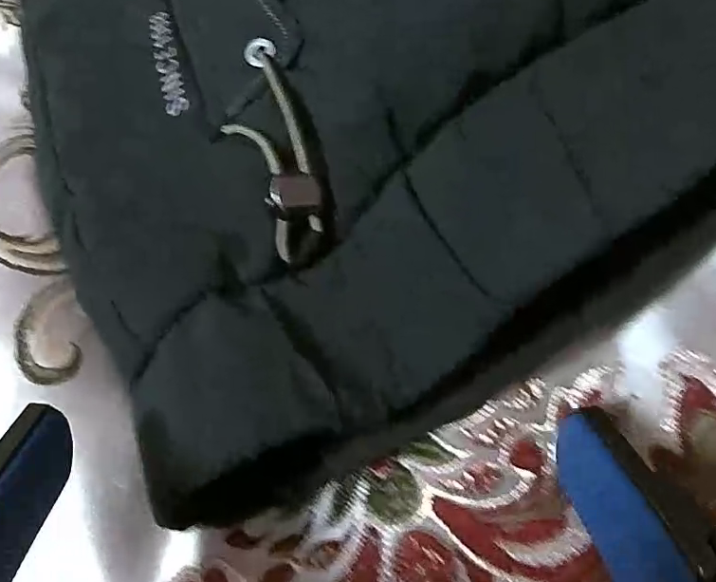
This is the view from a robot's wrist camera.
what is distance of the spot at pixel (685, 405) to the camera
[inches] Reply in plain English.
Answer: The camera is separated from the spot at pixel (685, 405) by 4.2 inches.
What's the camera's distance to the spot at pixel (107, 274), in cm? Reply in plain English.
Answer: The z-distance from the camera to the spot at pixel (107, 274) is 13.9 centimetres.
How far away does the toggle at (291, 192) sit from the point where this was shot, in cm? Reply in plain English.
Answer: Along the camera's viewing axis, the toggle at (291, 192) is 12.3 centimetres out.
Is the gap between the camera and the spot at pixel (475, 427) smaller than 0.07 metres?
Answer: no
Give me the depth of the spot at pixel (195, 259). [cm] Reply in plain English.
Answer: The depth of the spot at pixel (195, 259) is 13.1 centimetres.
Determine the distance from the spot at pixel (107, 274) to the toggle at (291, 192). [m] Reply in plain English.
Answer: The estimated distance from the toggle at (291, 192) to the spot at pixel (107, 274) is 0.055 metres.
